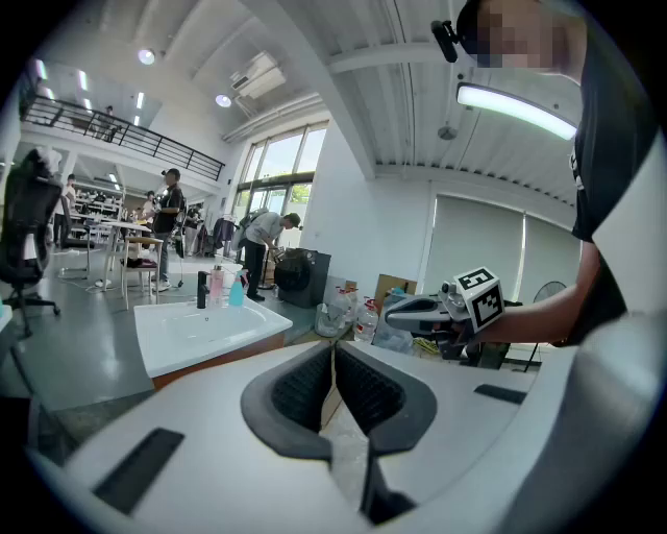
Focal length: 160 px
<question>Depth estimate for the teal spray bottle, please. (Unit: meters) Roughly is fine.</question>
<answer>0.8 metres</answer>
